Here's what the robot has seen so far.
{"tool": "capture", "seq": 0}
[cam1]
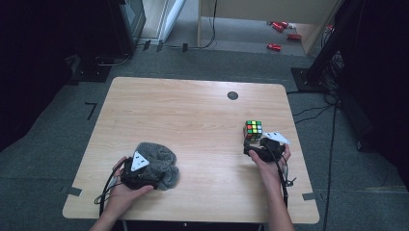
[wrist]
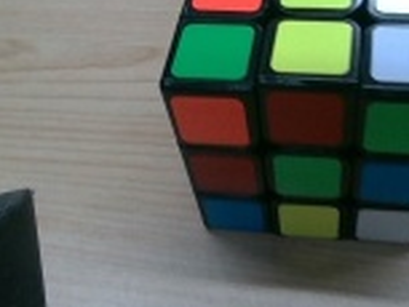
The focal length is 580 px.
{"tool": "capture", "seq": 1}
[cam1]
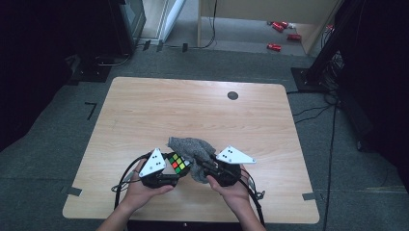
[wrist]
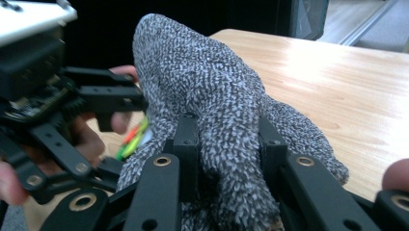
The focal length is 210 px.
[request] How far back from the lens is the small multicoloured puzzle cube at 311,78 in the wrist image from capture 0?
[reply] 10.8 cm
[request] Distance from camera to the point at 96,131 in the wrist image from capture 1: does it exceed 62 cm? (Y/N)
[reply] N
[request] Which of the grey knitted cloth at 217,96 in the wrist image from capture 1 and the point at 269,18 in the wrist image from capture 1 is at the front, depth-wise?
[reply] the grey knitted cloth at 217,96 in the wrist image from capture 1
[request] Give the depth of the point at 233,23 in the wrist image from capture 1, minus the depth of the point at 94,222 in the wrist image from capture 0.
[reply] 127.3 cm
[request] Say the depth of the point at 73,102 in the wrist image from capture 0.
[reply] 19.0 cm
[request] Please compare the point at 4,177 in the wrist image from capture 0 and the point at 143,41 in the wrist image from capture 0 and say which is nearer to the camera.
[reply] the point at 4,177 in the wrist image from capture 0
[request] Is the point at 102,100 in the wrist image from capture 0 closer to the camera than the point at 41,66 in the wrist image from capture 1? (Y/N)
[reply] N
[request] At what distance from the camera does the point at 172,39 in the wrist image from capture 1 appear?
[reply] 13.9 cm
